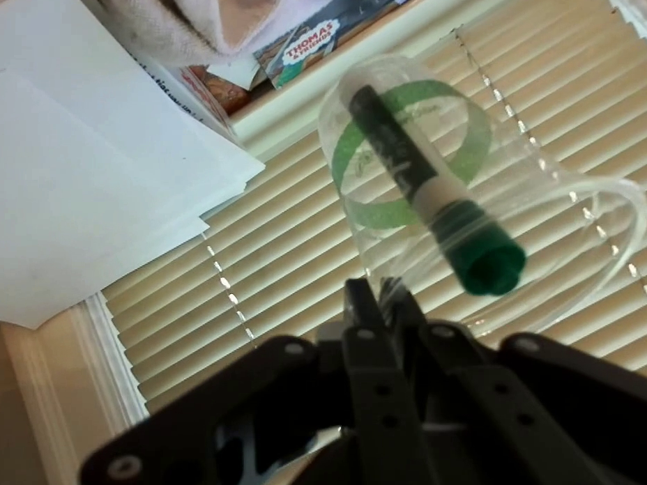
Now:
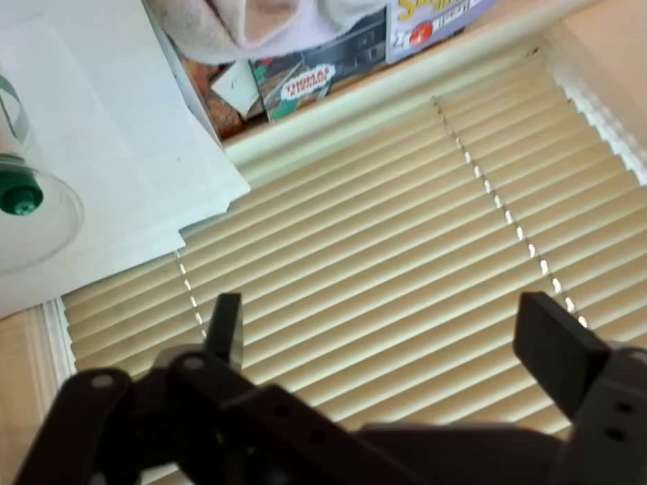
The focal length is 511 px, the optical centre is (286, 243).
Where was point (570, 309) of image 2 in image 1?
[616, 258]
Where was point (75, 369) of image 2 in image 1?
[126, 356]
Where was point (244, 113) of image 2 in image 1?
[247, 86]
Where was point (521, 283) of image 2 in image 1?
[561, 233]
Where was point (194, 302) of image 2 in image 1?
[226, 283]
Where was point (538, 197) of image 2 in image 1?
[578, 134]
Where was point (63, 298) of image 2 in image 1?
[103, 292]
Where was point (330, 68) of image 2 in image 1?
[333, 23]
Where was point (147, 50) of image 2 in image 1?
[125, 71]
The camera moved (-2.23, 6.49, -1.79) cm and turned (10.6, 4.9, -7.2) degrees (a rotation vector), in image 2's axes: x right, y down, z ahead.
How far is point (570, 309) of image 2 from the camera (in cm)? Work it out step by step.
In image 1: (616, 258)
Lens distortion: small
Without the rotation = (616, 258) rotated by (-10.6, -4.9, 7.2) degrees = (556, 389)
Parallax in y = 389 - 309 = 80 px
Pixels from centre = 389 - 243 = 146 px
Depth = (focal length × move down - pixels from centre × move ahead) / parallax = (511 × 6.49 - 146 × (-1.79)) / 80 = (3316.39 - (-261.34)) / 80 = 3577.73 / 80 = 44.7 cm
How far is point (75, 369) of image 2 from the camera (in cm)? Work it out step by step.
In image 1: (126, 356)
Lens distortion: small
Without the rotation = (126, 356) rotated by (-10.6, -4.9, 7.2) degrees = (45, 440)
Parallax in y = 440 - 369 = 71 px
Pixels from centre = 440 - 243 = 197 px
Depth = (focal length × move down - pixels from centre × move ahead) / parallax = (511 × 6.49 - 197 × (-1.79)) / 71 = (3316.39 - (-352.63)) / 71 = 3669.02 / 71 = 51.7 cm
